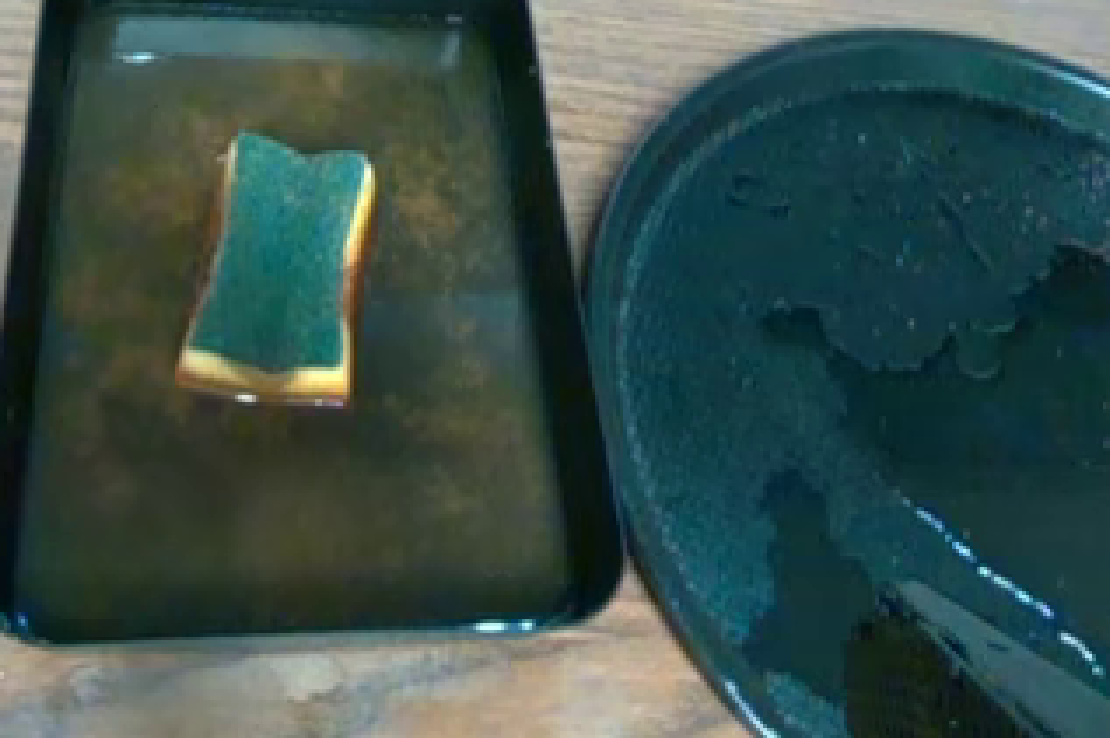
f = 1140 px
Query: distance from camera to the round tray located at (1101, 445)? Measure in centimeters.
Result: 42.1 cm
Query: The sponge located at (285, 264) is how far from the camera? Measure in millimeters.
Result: 384 mm
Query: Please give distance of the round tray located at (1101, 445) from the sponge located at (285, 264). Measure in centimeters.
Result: 31.0 cm
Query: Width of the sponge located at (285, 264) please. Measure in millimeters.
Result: 49 mm
